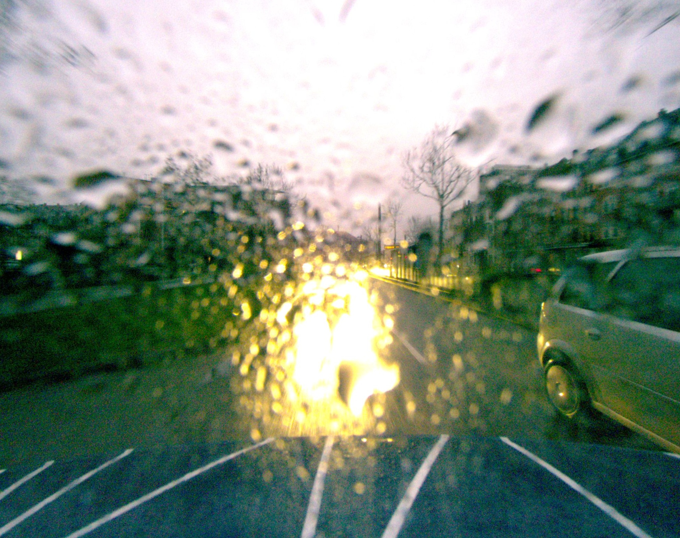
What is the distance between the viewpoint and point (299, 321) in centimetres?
1175

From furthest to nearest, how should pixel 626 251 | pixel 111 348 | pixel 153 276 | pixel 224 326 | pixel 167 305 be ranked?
pixel 626 251
pixel 153 276
pixel 167 305
pixel 224 326
pixel 111 348

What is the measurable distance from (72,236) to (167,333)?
22.3 meters

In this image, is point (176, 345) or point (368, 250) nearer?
point (176, 345)

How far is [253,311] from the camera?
10728mm

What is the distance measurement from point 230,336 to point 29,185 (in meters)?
20.3

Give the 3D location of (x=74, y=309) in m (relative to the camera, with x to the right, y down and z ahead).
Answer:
(-7.81, 1.19, 9.74)

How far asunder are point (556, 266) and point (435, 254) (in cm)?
1196

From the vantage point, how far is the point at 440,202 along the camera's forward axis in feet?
55.2

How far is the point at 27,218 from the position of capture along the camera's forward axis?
19.2 meters

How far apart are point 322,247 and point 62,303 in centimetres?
892

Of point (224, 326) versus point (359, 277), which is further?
point (359, 277)

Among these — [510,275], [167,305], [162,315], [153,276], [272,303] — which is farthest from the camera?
[510,275]

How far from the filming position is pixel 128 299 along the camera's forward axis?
40.1 ft

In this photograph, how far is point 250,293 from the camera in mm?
15733

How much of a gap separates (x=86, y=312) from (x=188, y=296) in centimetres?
454

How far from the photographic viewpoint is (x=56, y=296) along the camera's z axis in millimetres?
12909

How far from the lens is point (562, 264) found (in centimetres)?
2601

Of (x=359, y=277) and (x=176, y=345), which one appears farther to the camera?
(x=359, y=277)

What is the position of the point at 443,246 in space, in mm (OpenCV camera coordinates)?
(5430, -1168, 17820)

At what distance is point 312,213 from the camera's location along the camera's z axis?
28497mm

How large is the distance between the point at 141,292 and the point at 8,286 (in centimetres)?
454

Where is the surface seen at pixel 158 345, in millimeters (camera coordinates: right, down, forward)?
(-3289, 1395, 6062)
